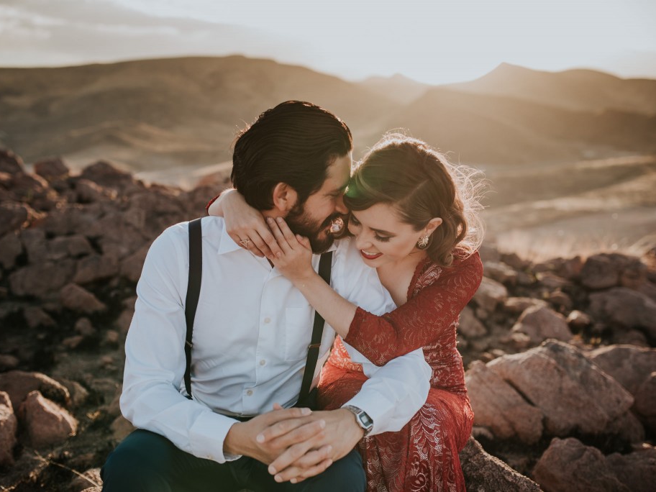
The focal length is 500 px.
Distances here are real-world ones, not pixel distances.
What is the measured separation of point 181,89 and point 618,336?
62233 millimetres

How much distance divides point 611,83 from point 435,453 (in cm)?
8961

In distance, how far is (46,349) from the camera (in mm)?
4917

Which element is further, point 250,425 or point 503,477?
point 503,477

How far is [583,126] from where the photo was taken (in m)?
47.3

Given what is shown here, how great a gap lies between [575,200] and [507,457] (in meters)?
19.9

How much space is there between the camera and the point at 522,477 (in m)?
2.66

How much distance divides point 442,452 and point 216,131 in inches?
1933

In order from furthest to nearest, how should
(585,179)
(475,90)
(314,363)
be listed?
1. (475,90)
2. (585,179)
3. (314,363)

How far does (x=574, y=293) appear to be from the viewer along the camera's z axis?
717cm

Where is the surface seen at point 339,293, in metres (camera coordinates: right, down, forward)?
(0.06, 0.25, 2.68)

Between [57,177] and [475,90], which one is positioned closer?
[57,177]

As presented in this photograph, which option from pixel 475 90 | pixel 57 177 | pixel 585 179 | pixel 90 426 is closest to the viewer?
pixel 90 426

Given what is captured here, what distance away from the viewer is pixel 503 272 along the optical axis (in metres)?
7.23

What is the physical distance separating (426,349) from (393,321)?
54 cm

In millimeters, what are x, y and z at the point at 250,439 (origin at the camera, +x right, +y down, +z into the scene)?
(-315, 787, 2016)

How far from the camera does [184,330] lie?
2383 millimetres

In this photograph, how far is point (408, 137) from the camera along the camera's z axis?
2788mm

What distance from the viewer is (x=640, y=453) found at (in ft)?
11.7

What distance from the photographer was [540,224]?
16981 mm

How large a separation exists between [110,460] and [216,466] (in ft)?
1.62

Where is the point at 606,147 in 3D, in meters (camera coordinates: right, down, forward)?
(23.55, -8.38, 42.11)

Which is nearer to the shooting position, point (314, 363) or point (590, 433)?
point (314, 363)
